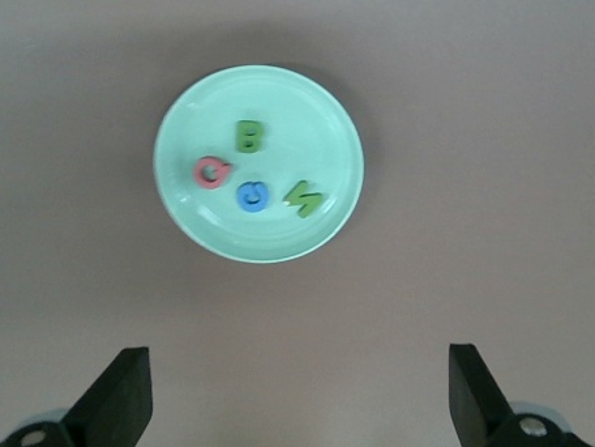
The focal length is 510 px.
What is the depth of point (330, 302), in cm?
55.7
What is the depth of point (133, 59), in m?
0.47
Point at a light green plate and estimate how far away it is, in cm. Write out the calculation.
Location: (308, 144)
Edges: (154, 164), (363, 164)
Apparent size = 363 - 154 = 209 px
True size: about 19.9 cm
Distance from the camera = focal length * true size / apparent size = 510 * 19.9 / 209 = 48.6 cm
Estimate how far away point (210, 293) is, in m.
0.55
